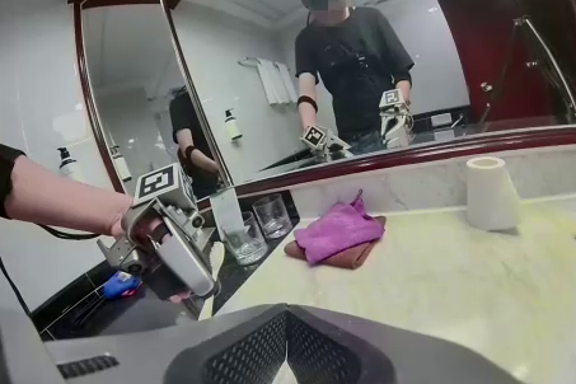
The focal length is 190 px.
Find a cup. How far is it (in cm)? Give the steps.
Position in the image: (246, 243)
Endpoints: (229, 247), (259, 232)
Size in the image = √((259 − 229)² + (247 − 232)²) = 34 px
Physical size ≈ 7.3 cm
Depth = focal length × physical size ÷ size in the image = 190 × 7.3 ÷ 34 = 40.8 cm
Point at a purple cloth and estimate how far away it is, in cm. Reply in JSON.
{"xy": [345, 225], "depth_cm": 36.2}
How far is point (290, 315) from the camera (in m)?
0.099
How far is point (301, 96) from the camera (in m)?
0.819
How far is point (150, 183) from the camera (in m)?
0.224
